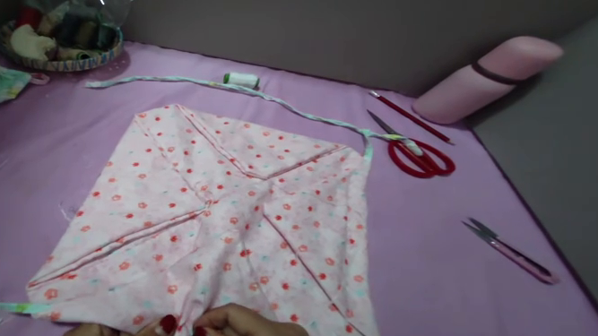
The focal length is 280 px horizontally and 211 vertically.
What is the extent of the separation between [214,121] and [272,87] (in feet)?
0.542

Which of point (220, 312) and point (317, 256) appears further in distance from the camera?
point (317, 256)

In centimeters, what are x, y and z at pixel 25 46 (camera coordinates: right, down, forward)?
(-33.5, -21.0, 25.5)

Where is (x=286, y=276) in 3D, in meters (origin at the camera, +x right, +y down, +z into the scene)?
(-0.012, 0.134, 0.278)

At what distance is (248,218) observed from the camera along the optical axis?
0.933 ft

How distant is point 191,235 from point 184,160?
0.376 feet

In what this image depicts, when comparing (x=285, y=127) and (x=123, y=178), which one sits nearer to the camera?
(x=123, y=178)

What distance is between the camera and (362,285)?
31.1 centimetres

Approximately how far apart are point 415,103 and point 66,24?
60.7 centimetres

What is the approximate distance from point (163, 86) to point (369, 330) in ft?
1.417

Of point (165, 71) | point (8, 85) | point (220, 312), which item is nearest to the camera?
point (220, 312)

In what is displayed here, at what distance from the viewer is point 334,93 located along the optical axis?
0.537 m

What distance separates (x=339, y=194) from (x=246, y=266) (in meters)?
0.179

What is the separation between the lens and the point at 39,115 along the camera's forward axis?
251 mm

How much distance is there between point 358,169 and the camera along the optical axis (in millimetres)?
416

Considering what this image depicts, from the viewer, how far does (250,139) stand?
369 mm

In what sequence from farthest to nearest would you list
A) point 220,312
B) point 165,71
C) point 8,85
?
point 165,71, point 8,85, point 220,312

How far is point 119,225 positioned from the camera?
0.212 m

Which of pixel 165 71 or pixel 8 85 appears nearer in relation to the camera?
pixel 8 85

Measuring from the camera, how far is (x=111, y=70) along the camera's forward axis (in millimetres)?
353

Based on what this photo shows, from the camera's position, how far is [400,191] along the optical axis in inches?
17.50

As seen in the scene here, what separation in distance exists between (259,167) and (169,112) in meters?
0.152

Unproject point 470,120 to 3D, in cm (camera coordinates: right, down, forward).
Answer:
(27.0, -10.9, 61.4)
